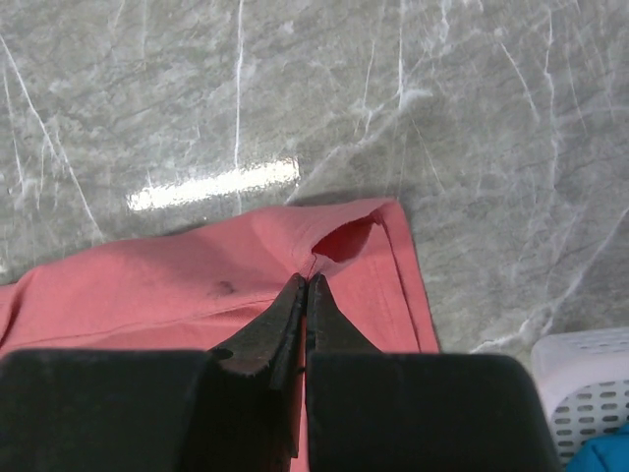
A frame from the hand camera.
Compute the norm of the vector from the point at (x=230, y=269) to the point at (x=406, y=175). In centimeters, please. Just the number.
14.0
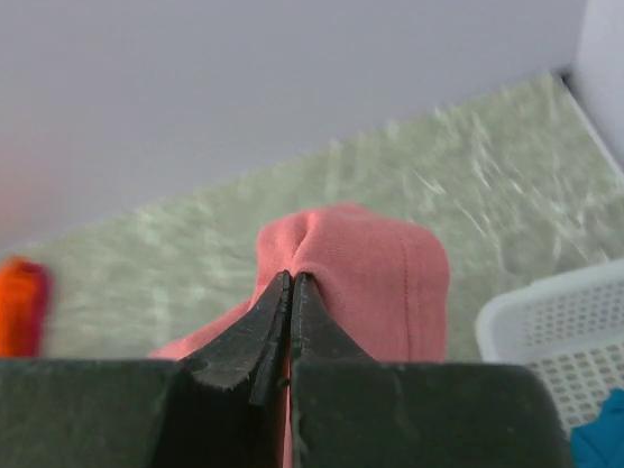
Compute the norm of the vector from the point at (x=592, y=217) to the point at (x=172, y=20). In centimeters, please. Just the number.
54.3
